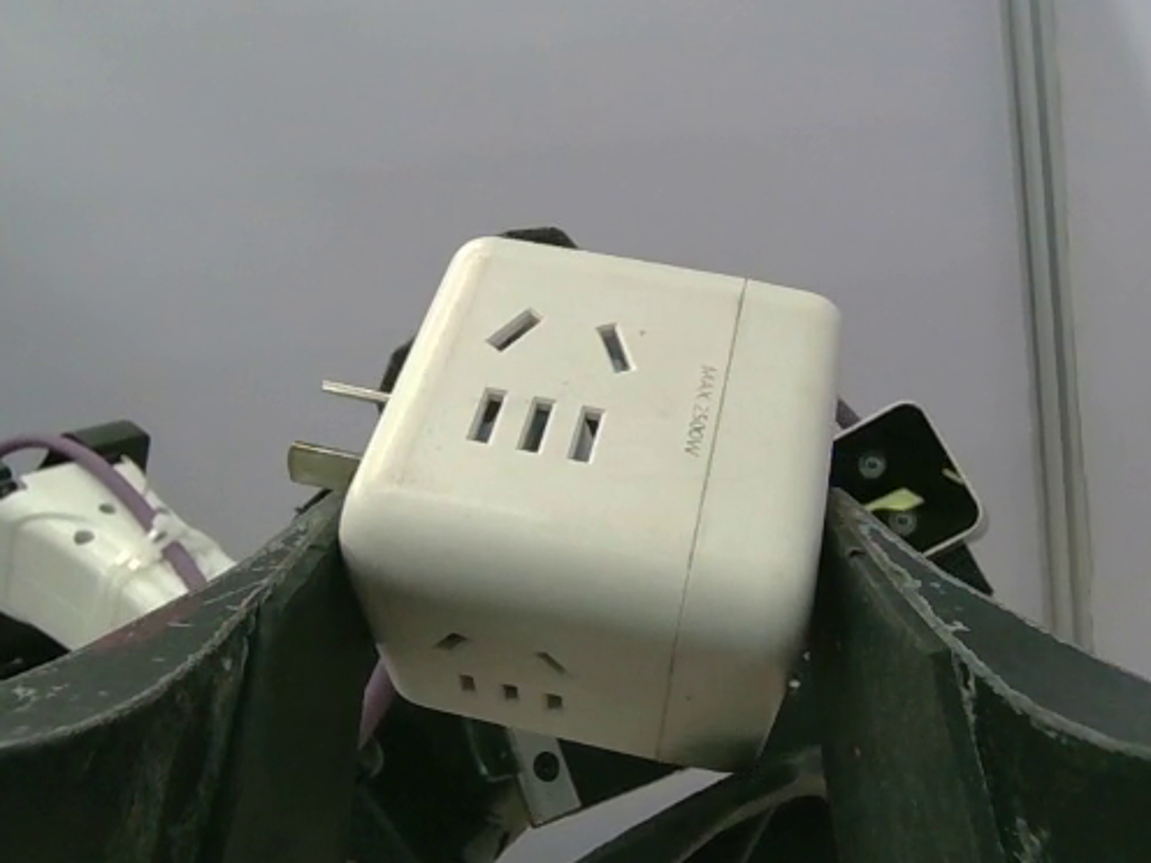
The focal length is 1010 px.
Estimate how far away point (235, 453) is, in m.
0.763
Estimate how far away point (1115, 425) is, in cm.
87.3
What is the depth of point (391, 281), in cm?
77.7
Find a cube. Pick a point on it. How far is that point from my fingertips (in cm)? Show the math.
Where the fingertips would meet: at (597, 512), depth ≈ 14.9 cm
Cube: at (592, 495), depth ≈ 11.7 cm
Ahead = object depth - fingertip depth = 11.7 - 14.9 = -3.2 cm
Right of the fingertips ≈ 0.0 cm
Down from the fingertips ≈ -0.6 cm
Straight-line distance = √(ahead² + right² + down²) = √((-3.2)² + 0.0² + (-0.6)²) = 3.3 cm
